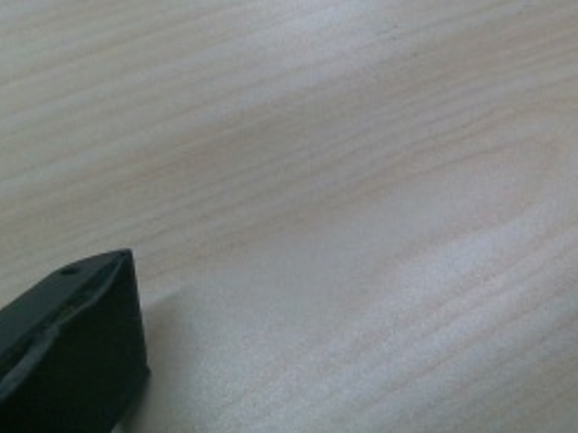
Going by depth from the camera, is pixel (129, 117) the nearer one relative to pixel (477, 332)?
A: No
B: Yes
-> A: No
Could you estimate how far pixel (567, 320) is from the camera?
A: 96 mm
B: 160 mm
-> A: 96 mm
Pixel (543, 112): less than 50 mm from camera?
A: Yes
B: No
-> B: No
